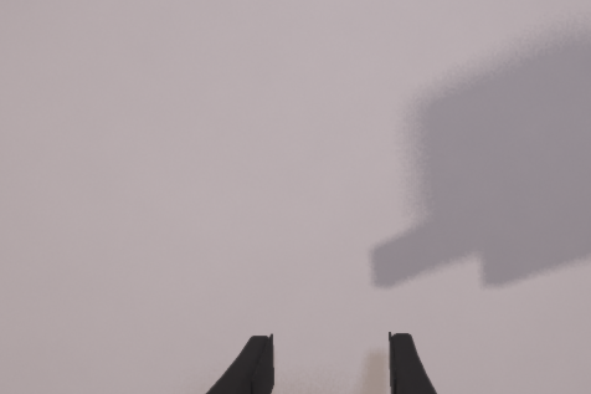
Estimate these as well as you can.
sideways move needed to align with pixel (67, 371) (inches)? Number only. Positive means right.

-3.4

how far forward must the claw go to be level with pixel (67, 371)
Report lengths in inches. Number only.

1.6

